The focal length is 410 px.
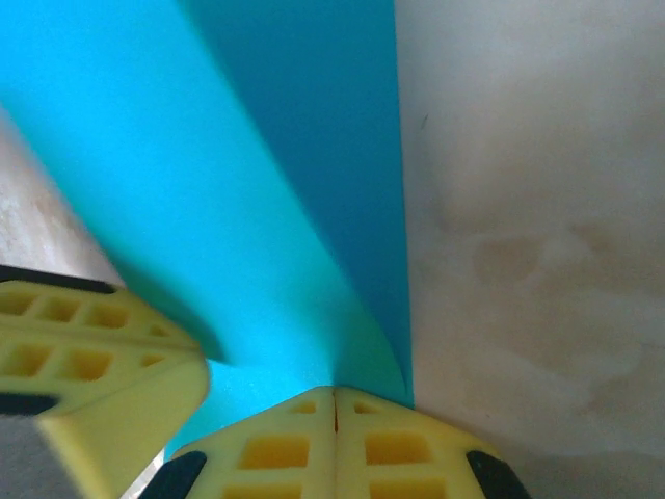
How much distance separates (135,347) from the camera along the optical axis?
0.104 meters

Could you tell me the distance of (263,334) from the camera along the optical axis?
102 millimetres

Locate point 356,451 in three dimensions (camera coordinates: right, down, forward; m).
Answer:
(0.004, 0.031, 0.064)

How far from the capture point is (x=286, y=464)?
72mm

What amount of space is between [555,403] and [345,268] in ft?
0.134

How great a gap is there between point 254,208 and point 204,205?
0.019 metres

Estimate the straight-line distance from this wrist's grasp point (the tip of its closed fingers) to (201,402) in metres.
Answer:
0.043

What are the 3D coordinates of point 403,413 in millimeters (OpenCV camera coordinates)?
(13, 30, 76)

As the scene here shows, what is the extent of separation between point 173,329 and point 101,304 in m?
0.021

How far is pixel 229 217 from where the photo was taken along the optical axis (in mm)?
97

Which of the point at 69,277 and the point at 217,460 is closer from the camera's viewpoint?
the point at 217,460

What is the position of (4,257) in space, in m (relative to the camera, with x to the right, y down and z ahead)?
(-0.218, 0.002, 0.269)

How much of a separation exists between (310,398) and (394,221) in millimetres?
41

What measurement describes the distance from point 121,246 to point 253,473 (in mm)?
107

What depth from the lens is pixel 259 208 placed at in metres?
0.089

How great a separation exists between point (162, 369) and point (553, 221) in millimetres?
92

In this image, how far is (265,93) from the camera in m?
0.077

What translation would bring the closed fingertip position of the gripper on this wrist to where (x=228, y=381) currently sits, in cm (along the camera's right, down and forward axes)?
(-3.2, 0.3, 2.8)

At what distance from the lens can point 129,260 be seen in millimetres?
139

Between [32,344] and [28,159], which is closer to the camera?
[32,344]

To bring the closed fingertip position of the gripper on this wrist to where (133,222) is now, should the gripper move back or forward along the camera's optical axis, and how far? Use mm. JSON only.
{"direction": "forward", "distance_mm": 35}

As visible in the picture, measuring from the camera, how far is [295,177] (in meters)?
0.079

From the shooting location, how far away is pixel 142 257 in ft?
0.433

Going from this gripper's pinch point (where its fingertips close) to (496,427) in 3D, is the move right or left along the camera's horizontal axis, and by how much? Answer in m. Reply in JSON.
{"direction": "right", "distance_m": 0.027}

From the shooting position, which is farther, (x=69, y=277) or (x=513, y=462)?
(x=69, y=277)

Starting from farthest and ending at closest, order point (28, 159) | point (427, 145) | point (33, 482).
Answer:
point (28, 159), point (33, 482), point (427, 145)

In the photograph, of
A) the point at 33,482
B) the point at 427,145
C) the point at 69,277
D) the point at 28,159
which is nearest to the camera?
the point at 427,145
